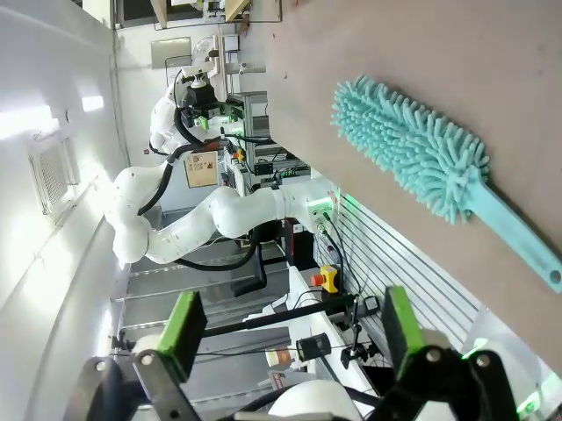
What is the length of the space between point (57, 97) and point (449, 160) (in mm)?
3768

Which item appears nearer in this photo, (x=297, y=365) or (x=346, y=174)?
(x=346, y=174)

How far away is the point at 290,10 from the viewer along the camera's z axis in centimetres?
72.5

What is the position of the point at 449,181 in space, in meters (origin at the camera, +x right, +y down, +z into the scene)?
(0.186, -0.038, 0.316)

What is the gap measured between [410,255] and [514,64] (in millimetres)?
516

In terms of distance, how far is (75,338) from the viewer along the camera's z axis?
2592mm

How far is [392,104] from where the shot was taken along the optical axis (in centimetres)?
37.9

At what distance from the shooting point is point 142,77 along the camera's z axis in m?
5.37

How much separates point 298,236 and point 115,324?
2758 millimetres

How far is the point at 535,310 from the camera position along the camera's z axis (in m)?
0.24

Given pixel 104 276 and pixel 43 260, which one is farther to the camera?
pixel 104 276

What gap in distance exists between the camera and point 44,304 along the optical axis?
6.925ft

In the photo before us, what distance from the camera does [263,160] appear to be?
2.69 meters

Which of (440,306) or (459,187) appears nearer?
(459,187)

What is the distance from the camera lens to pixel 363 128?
0.44 metres

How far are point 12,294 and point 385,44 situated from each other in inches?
103.13

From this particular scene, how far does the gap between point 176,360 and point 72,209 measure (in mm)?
3704

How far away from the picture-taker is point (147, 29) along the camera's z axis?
16.268ft

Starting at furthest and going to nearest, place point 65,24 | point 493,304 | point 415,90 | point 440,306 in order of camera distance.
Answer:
point 65,24 > point 440,306 > point 415,90 > point 493,304

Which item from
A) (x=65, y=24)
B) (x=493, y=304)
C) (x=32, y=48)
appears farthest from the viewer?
(x=65, y=24)

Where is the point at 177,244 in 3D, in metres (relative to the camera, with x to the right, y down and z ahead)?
(-0.333, 0.090, 0.977)

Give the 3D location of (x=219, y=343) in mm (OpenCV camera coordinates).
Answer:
(-783, 1597, 3708)

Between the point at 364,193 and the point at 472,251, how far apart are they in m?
0.26
